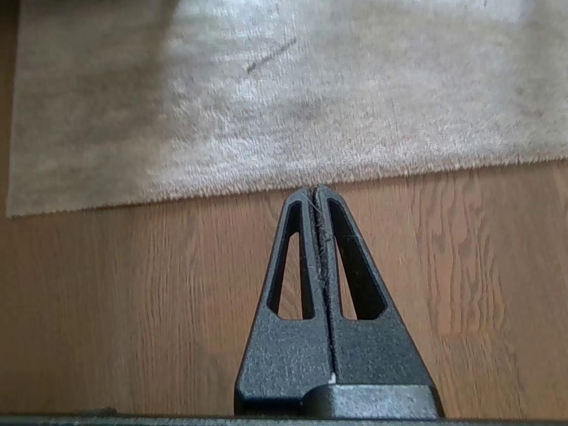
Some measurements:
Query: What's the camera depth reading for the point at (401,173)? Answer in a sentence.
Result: The camera is 0.664m from the point at (401,173).
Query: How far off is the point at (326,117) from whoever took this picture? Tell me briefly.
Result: Approximately 0.694m.
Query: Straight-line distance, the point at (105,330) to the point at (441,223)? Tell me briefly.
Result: Approximately 0.602m.
